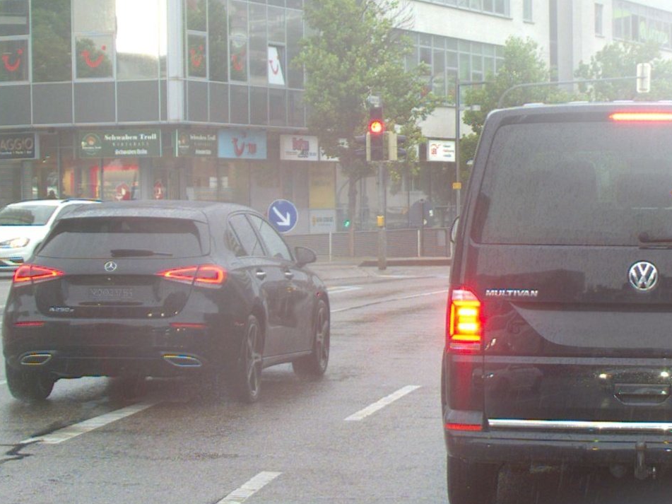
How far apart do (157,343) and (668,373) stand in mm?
6522

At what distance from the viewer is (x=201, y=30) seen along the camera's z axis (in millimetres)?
79562

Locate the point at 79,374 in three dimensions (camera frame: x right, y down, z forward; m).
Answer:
(-1.76, 0.84, 16.74)

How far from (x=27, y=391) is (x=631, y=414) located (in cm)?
692

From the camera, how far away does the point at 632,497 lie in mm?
10591

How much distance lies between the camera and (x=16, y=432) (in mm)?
15988

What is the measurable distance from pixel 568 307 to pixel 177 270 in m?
6.36

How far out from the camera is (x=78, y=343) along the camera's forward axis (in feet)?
54.5

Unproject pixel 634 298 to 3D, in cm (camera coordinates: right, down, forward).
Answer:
(131, 20, 1060)

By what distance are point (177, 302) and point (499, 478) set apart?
6078 mm

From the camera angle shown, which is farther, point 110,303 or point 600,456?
point 110,303

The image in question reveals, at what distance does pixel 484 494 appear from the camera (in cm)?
1070

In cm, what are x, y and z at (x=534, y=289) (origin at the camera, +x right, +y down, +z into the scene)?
(88, 16, 1068)

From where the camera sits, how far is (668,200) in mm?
10618

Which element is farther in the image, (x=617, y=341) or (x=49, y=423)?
(x=49, y=423)

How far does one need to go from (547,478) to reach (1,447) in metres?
4.93

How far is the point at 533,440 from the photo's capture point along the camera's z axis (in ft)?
34.8

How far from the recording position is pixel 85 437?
15217 millimetres

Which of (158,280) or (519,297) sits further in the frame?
(158,280)

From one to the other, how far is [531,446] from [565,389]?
0.96 ft

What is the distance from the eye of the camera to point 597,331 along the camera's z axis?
10.3 m
